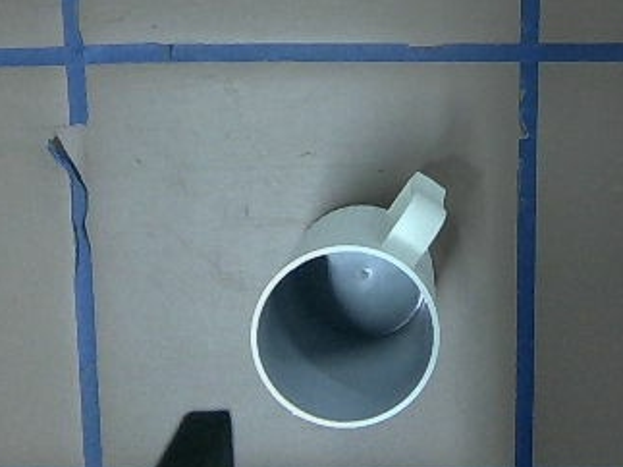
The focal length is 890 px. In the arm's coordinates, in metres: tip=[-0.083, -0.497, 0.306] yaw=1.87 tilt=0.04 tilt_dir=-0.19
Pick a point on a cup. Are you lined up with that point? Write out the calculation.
Cup: pixel (344, 334)
Spot straight below the gripper: (464, 140)
Gap right in the picture ≈ -0.063 m
Gap up in the picture ≈ -0.101 m
Picture right, in the arm's axes = (cos(yaw), sin(yaw)) = (cos(1.87), sin(1.87)) = (-0.295, 0.956)
Picture up, in the arm's axes = (-sin(yaw), cos(yaw)) = (-0.956, -0.295)
Move = gap right · picture right + gap up · picture up = -0.063 · (-0.295, 0.956) + (-0.101) · (-0.956, -0.295) = (0.115, -0.030) m
New position = tip + move = (-0.083, -0.497) + (0.115, -0.030) = (0.032, -0.527) m
Distance to move = √(0.115² + (-0.030)²) = 0.119 m
Lined up (within 0.02 m)? 0.119 ≥ 0.02, so no
